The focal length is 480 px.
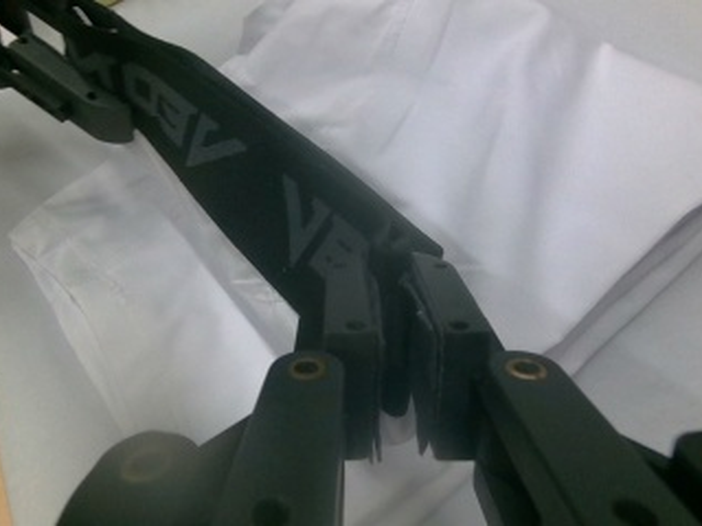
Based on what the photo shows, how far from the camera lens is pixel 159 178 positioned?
0.217 meters

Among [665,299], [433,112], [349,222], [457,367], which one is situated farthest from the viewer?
[433,112]

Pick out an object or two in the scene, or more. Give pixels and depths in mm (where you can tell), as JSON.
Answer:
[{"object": "band", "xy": [209, 141]}, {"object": "white cloth", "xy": [492, 121], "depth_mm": 195}]

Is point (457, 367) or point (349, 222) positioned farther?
point (349, 222)

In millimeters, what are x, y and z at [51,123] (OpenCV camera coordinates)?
(-168, -78, 263)

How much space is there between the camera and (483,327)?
0.243ft

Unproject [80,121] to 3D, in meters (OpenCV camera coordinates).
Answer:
(-0.095, -0.049, 0.164)

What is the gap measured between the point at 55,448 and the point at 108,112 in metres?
0.114

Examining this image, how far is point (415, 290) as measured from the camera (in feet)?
0.299

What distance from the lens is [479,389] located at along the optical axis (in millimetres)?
73

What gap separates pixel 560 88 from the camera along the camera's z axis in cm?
19.7

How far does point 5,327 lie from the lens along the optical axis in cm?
18.8

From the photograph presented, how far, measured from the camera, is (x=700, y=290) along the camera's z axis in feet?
0.462

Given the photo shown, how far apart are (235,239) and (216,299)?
0.026 m

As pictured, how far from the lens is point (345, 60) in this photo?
0.779 ft

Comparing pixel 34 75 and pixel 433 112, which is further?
pixel 433 112

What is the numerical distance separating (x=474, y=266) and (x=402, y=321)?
0.073 metres

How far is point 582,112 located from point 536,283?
80mm
